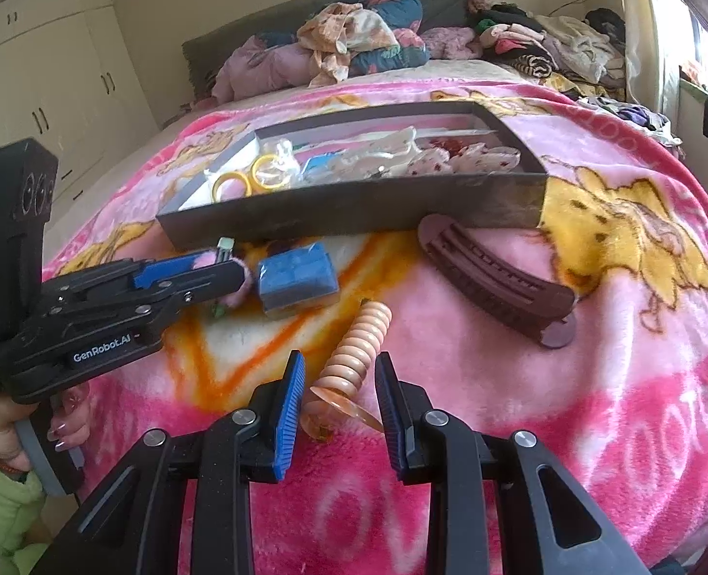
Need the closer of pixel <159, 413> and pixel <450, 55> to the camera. Pixel <159, 413>.
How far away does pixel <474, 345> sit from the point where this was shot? 5.4 inches.
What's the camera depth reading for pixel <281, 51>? 38.8 inches.
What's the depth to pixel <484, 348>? 5.2 inches.
